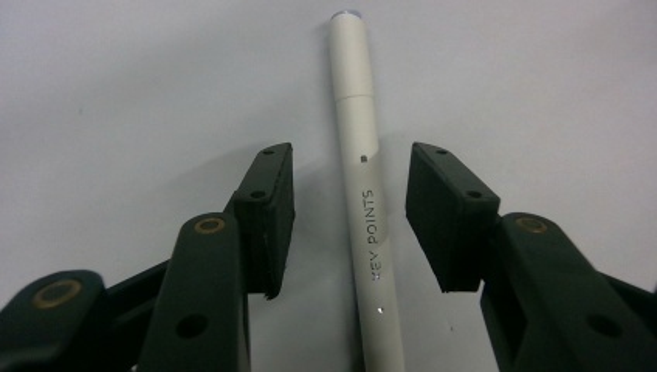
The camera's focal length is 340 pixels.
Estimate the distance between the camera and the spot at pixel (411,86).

Approximately 12.1 centimeters.

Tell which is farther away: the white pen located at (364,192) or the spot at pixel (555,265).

The white pen located at (364,192).

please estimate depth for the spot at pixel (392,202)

Approximately 12.1 centimeters.

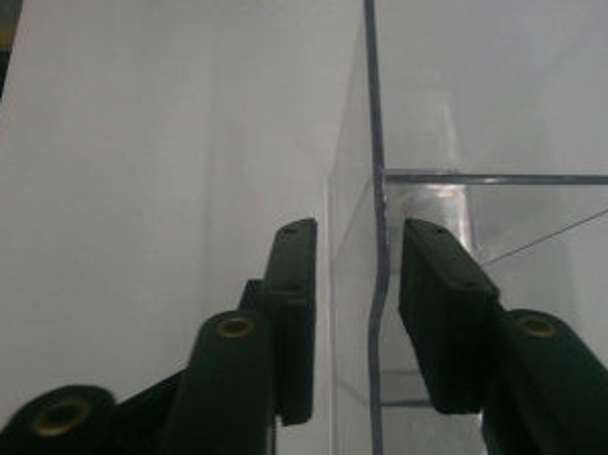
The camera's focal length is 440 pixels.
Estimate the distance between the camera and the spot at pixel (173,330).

Approximately 16.7 centimeters.

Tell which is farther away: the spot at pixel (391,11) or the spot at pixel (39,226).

The spot at pixel (391,11).

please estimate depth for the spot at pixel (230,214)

Approximately 17.9 centimeters.

